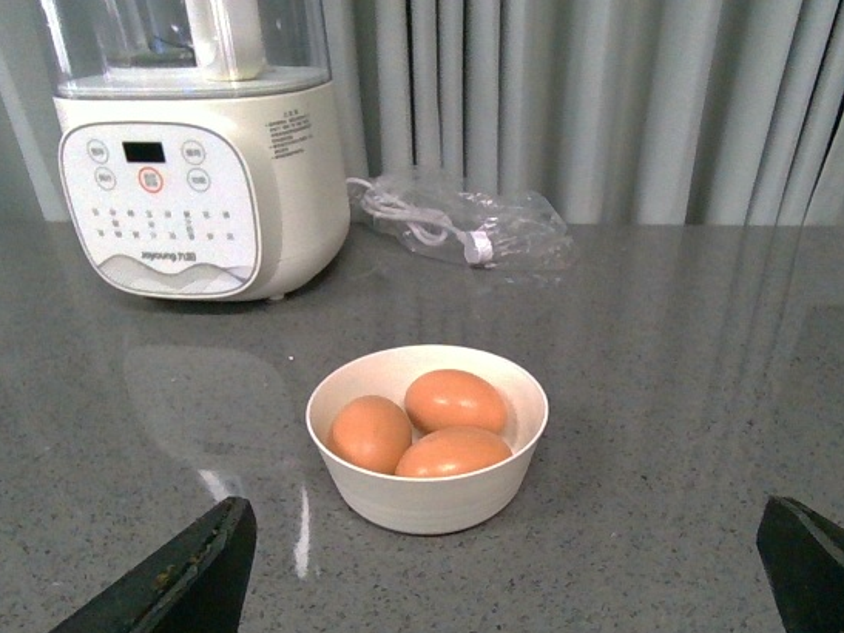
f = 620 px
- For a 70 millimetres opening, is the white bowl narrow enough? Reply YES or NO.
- NO
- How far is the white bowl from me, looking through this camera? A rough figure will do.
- Approx. 269 millimetres
